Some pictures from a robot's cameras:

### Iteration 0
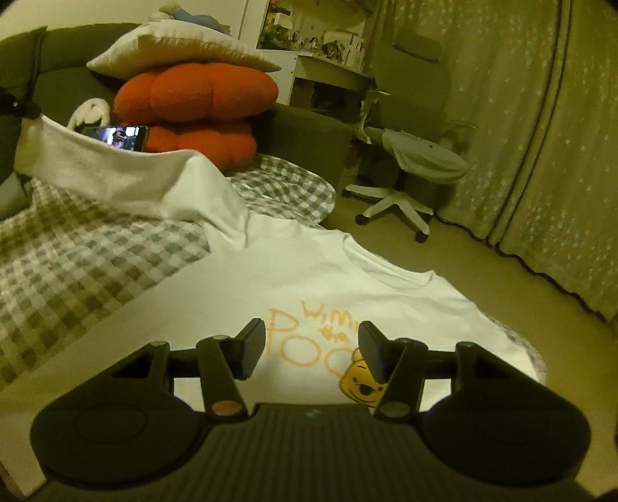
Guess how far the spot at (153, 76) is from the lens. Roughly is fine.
The range from the camera to the spot at (153, 76) is 41 centimeters.

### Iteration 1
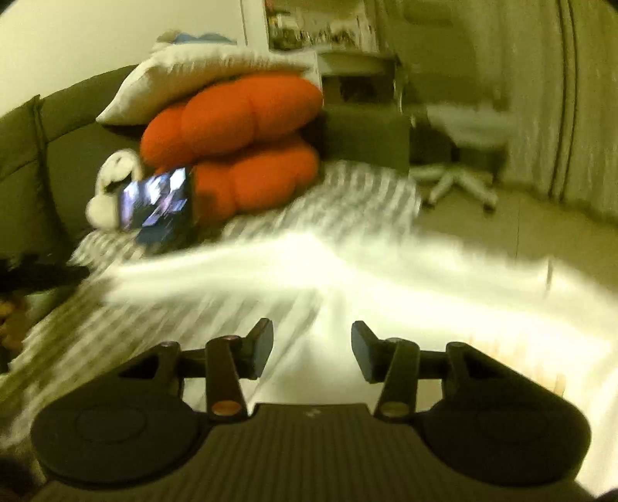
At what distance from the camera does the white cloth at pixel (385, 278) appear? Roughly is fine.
Measured from the camera, the white cloth at pixel (385, 278) is 30 centimeters away.
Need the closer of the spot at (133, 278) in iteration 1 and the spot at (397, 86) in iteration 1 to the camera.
Between the spot at (397, 86) in iteration 1 and the spot at (133, 278) in iteration 1, the nearer to the camera turns out to be the spot at (133, 278) in iteration 1.
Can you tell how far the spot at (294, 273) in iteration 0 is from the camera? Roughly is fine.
Looking through the camera, the spot at (294, 273) in iteration 0 is about 33 centimeters away.
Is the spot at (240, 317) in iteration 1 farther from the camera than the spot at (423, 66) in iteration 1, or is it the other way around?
Seen from the camera, of the spot at (240, 317) in iteration 1 and the spot at (423, 66) in iteration 1 the further one is the spot at (423, 66) in iteration 1.
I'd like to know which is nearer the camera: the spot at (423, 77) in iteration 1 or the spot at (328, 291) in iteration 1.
Comparing the spot at (423, 77) in iteration 1 and the spot at (328, 291) in iteration 1, the smaller distance from the camera belongs to the spot at (328, 291) in iteration 1.
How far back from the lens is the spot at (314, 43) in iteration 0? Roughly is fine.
The range from the camera to the spot at (314, 43) in iteration 0 is 143 centimeters.
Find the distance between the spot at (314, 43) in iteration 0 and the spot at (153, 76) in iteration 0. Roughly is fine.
The spot at (314, 43) in iteration 0 and the spot at (153, 76) in iteration 0 are 144 centimeters apart.
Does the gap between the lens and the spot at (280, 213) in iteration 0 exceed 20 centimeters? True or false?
True
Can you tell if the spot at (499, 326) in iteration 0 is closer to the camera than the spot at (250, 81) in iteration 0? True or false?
True
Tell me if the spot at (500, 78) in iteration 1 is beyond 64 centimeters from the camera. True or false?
True
